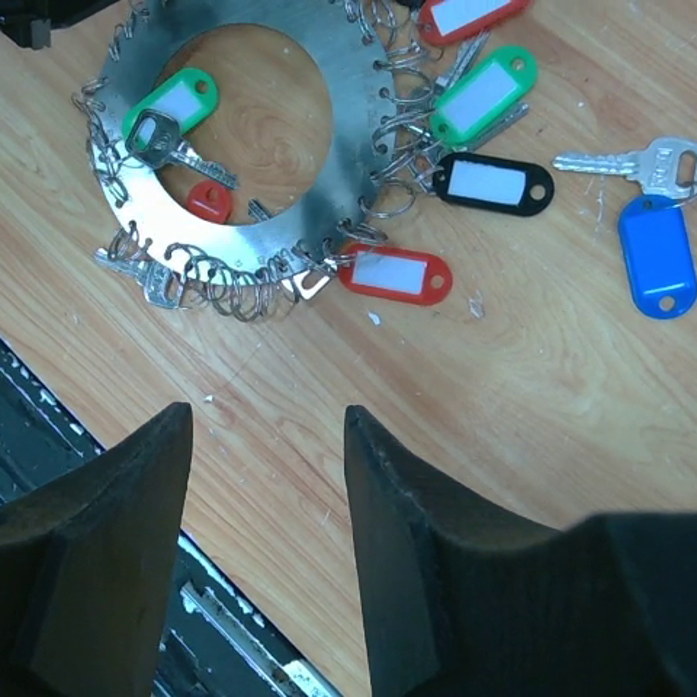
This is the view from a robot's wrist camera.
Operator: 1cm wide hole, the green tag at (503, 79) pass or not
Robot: no
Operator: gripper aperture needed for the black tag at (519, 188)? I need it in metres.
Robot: 0.021m
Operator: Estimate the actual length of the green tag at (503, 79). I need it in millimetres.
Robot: 49mm
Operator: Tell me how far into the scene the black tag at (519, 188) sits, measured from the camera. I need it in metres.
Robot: 0.231m
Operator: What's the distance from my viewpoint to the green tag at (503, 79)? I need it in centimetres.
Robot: 22.8cm
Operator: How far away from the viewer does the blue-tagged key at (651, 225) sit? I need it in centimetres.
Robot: 21.6cm
